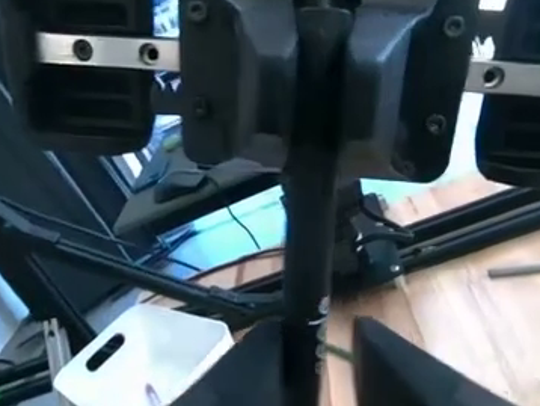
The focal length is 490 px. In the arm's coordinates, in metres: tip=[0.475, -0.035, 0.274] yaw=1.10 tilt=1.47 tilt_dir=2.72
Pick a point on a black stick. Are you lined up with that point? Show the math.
Black stick: pixel (311, 71)
Spot straight below the gripper: (323, 335)
Gap right in the image ≈ 0.018 m, ignoring height (the point only appears left of the landing spot because of the viewpoint)
Gap up in the image ≈ 0.009 m
Image right, in the arm's axes = (cos(yaw), sin(yaw)) = (cos(1.10), sin(1.10)) = (0.454, 0.891)
Image up, in the arm's axes = (-sin(yaw), cos(yaw)) = (-0.891, 0.454)
Move = gap right × image right + gap up × image up = 0.018 × (0.454, 0.891) + 0.009 × (-0.891, 0.454) = (0.000, 0.020) m
Target = tip + move = (0.475, -0.035) + (0.000, 0.020) = (0.475, -0.015) m
Length of the move = √(0.000² + 0.020²) = 0.02000 m
Lined up (within 0.02 m)? 0.02000 ≥ 0.02, so no
